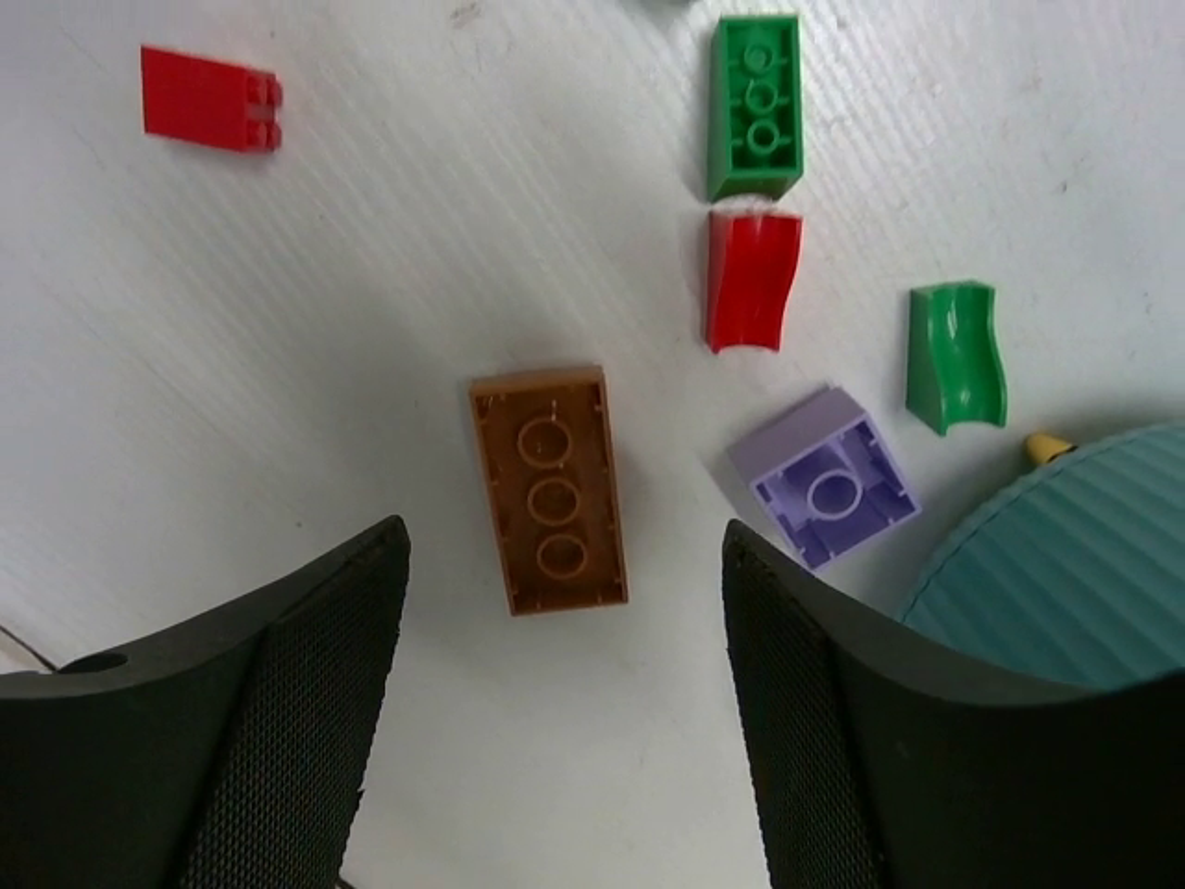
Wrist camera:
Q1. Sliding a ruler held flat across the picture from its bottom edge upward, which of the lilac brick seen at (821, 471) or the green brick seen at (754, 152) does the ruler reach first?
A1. the lilac brick

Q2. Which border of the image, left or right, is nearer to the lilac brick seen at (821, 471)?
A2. right

